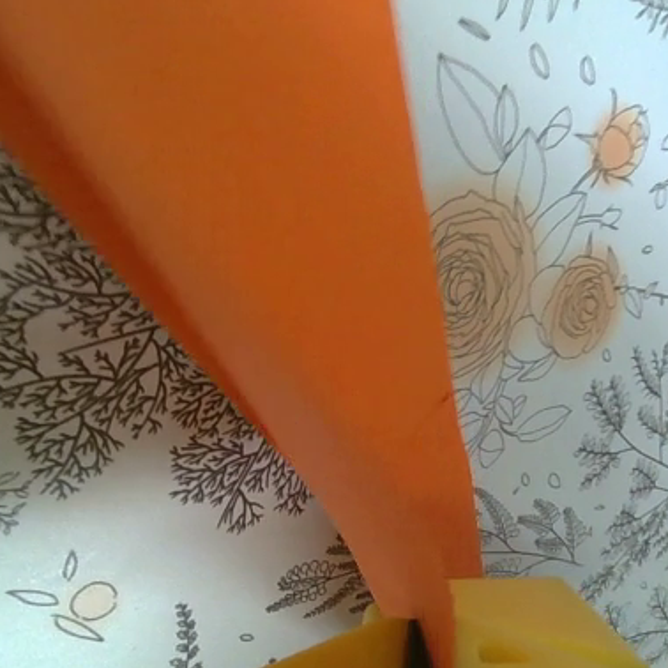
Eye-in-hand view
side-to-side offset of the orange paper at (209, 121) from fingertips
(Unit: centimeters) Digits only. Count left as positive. 2.7
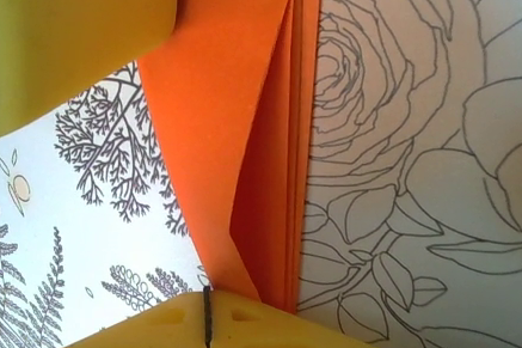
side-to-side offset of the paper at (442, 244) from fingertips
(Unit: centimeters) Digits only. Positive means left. -3.4
